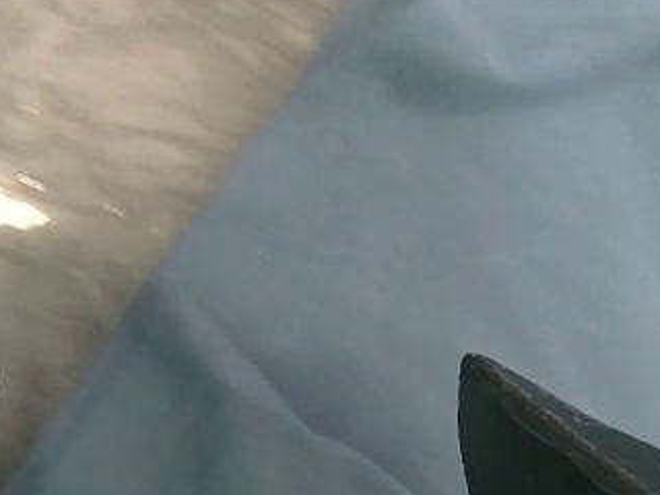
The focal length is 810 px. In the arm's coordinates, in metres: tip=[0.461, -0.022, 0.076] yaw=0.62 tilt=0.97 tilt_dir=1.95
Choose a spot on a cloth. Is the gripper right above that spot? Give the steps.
Cloth: pixel (595, 145)
Spot straight below the gripper: (156, 351)
Gap right in the image ~ 0.134 m
Gap up in the image ~ 0.062 m
Image right, in the arm's axes = (cos(yaw), sin(yaw)) = (cos(0.62), sin(0.62)) = (0.814, 0.581)
Image up, in the arm's axes = (-sin(yaw), cos(yaw)) = (-0.581, 0.814)
Move = gap right * image right + gap up * image up = 0.134 * (0.814, 0.581) + 0.062 * (-0.581, 0.814) = (0.073, 0.128) m
Target = tip + move = (0.461, -0.022) + (0.073, 0.128) = (0.534, 0.106) m
Distance to move = sqrt(0.073**2 + 0.128**2) = 0.147 m
Lined up (within 0.02 m)? 0.147 >= 0.02, so no
